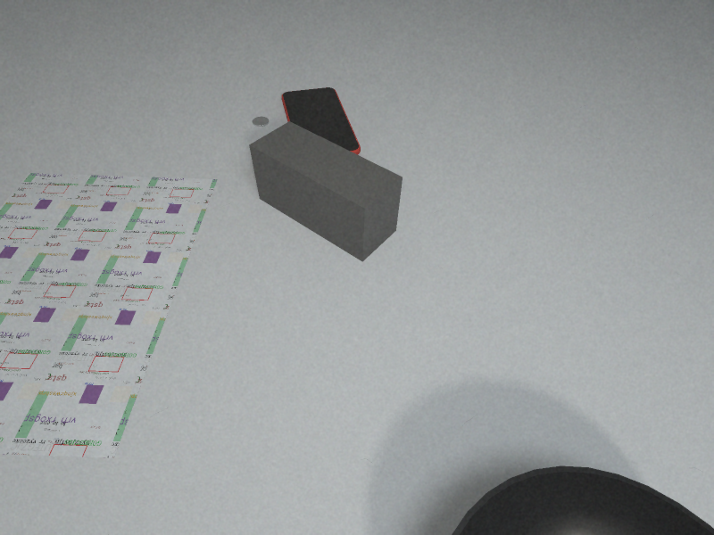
[request] Tell me the distance between the camera and the spot at column 40, row 405. Use millimetres. Reply in plain English.
[reply] 318 millimetres.
[request] Distance of the spot at column 80, row 201 from the lens in millimetres? Reply in plain English.
[reply] Maybe 460 millimetres.
[request] I want to know how far the phone near column 321, row 116 is from the camera. Use millimetres. Reply in plain English.
[reply] The phone near column 321, row 116 sits about 562 millimetres away.
